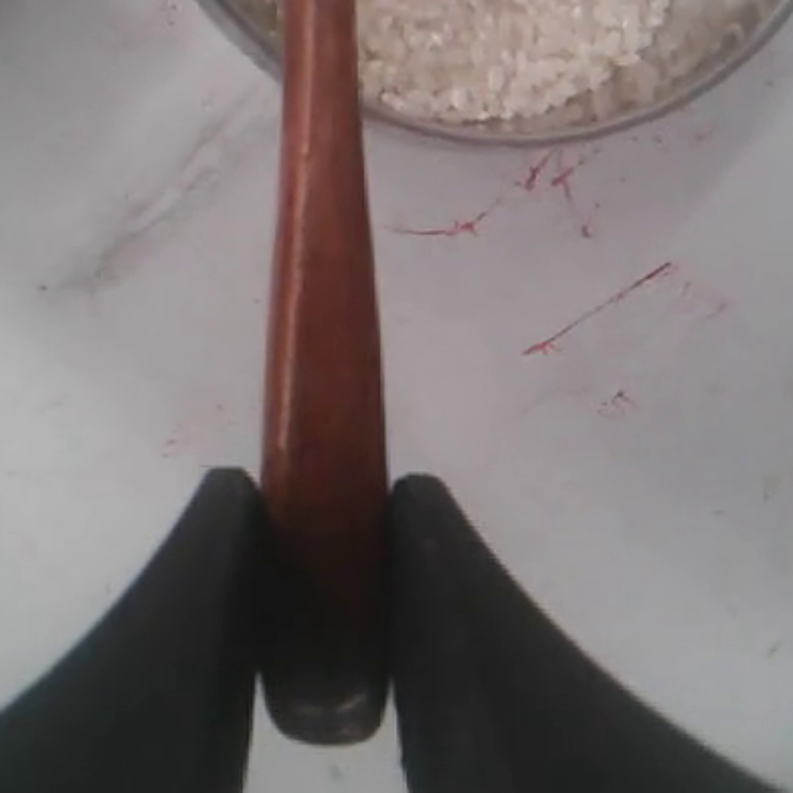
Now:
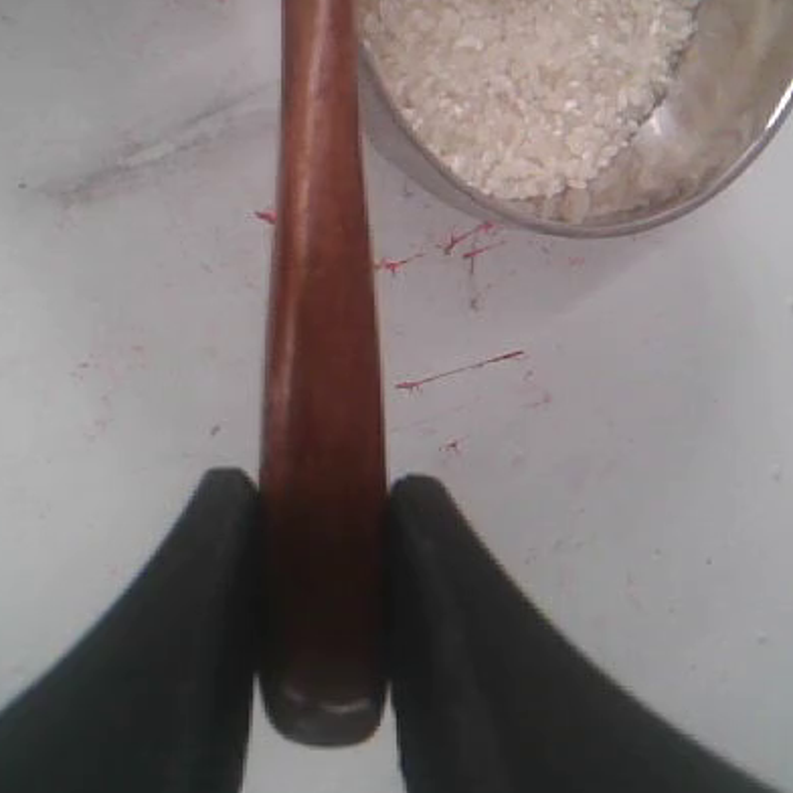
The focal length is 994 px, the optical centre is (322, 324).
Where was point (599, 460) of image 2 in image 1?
out of view
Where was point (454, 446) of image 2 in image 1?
[620, 395]
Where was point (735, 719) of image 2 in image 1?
out of view
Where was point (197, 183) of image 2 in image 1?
[217, 218]
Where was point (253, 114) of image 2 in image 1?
[252, 123]
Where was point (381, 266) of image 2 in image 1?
[455, 229]
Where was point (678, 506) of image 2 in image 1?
out of view
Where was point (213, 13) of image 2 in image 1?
[171, 37]
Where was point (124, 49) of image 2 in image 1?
[93, 113]
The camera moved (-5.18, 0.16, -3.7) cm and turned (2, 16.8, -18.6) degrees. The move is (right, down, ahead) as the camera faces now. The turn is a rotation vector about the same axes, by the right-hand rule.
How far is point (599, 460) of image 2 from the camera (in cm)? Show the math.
Match in image 1: out of view, so can't triangulate
Estimated depth ~ 33.0 cm
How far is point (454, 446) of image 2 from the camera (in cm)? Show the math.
Match in image 1: (620, 395)
Lens distortion: small
Without the rotation = (620, 395) rotated by (-2, -16.8, 18.6) degrees = (284, 468)
Disparity in x = 284 - 454 = -170 px
Pixels from centre = 284 - 322 = -38 px
Depth = (focal length * move right - pixels from centre * move ahead) / disparity = (994 * (-5.18) - (-38) * (-3.7)) / (-170) = (-5148.92 - 140.6) / (-170) = -5289.52 / (-170) = 31.1 cm
